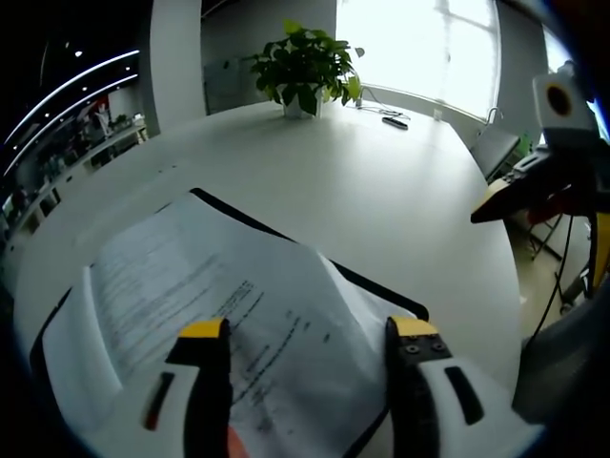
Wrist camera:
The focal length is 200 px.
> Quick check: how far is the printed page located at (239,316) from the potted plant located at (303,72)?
24 inches
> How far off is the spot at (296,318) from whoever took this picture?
5 inches
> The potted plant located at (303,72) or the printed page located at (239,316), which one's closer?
the printed page
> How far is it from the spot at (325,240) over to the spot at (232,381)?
6 inches
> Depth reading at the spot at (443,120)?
56 inches
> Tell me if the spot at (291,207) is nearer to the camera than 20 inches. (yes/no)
yes
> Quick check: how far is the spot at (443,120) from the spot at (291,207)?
82 inches
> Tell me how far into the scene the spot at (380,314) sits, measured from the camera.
5 inches
